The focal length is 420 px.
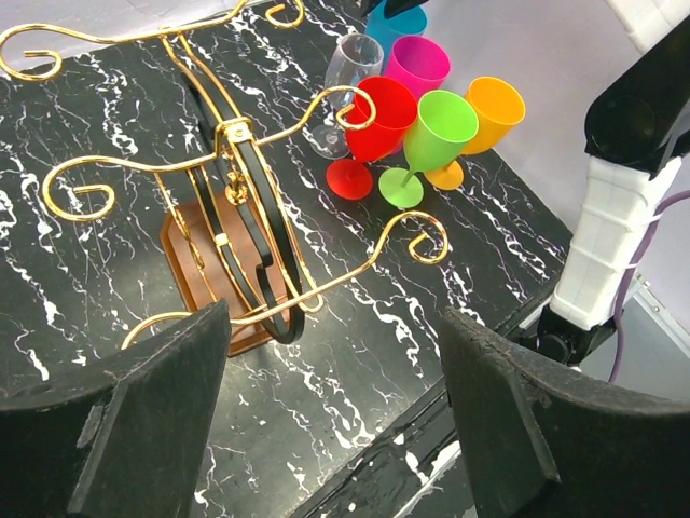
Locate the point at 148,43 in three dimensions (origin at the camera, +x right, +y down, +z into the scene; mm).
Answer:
(-305, -352, 675)

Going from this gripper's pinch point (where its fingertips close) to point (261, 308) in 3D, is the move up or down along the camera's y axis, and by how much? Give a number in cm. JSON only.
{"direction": "down", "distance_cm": 3.5}

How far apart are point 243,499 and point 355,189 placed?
436 mm

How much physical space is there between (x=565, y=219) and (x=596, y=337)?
1.054 feet

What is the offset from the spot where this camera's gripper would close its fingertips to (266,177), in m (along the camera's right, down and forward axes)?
(-0.046, -0.077, 0.141)

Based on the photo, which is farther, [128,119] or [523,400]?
[128,119]

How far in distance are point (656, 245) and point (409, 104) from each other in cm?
47.3

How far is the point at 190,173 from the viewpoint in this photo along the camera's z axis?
0.495m

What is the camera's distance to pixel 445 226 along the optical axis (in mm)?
666

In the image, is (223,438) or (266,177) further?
(223,438)

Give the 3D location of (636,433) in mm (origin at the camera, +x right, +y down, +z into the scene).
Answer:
(35, 20, 49)

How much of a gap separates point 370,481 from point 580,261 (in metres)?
0.341

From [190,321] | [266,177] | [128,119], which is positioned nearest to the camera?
[190,321]

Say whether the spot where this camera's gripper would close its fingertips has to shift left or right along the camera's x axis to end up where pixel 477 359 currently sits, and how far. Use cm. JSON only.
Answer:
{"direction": "right", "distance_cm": 3.7}

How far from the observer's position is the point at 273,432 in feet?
1.594

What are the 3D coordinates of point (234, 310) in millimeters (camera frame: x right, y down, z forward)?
(-126, 59, 520)

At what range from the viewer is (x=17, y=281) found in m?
0.486

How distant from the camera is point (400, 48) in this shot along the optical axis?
23.11 inches

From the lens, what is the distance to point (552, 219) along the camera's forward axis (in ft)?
2.387

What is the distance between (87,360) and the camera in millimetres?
470

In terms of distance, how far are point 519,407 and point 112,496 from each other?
77 millimetres

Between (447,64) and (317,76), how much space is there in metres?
0.250

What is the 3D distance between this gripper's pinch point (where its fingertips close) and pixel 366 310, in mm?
431

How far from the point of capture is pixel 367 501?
1.580ft

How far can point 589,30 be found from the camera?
576 mm

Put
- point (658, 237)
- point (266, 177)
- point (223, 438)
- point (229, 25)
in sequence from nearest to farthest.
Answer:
point (266, 177) < point (223, 438) < point (658, 237) < point (229, 25)

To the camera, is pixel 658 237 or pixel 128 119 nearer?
pixel 128 119
